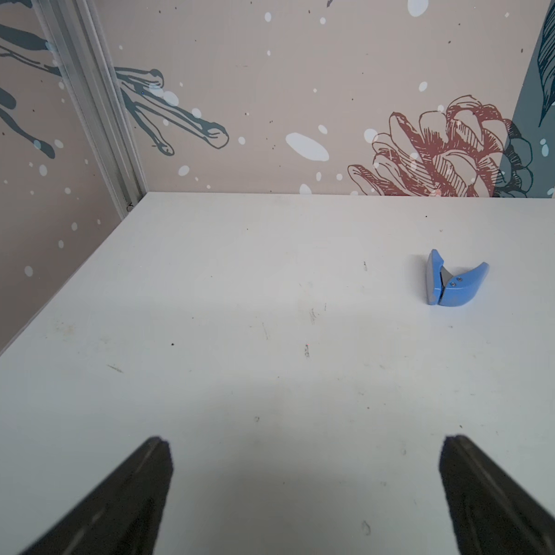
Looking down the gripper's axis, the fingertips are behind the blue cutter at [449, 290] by 166 mm.
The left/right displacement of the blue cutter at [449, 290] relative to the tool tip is 121 mm right.
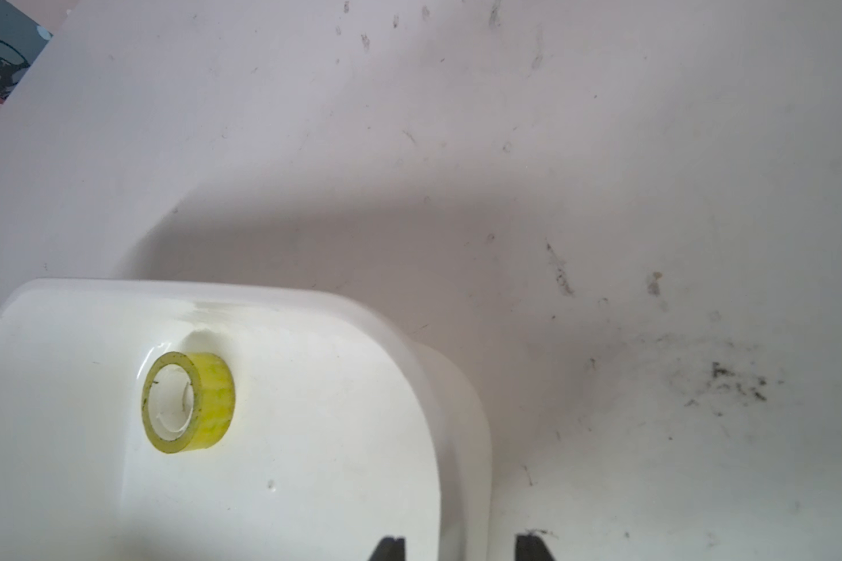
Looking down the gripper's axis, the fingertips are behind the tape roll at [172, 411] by 104 mm.
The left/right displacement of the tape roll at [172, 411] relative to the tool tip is 153 mm left.
